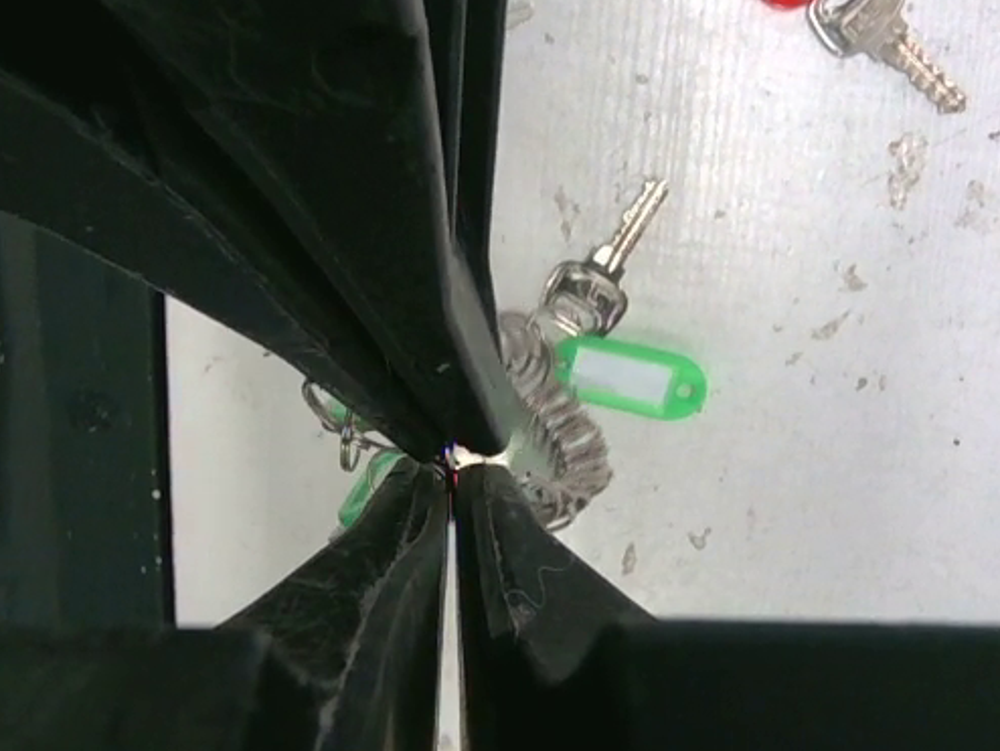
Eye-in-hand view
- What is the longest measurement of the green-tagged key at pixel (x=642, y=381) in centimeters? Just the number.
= 4.7
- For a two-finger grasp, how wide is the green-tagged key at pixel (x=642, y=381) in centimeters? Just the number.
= 2.1
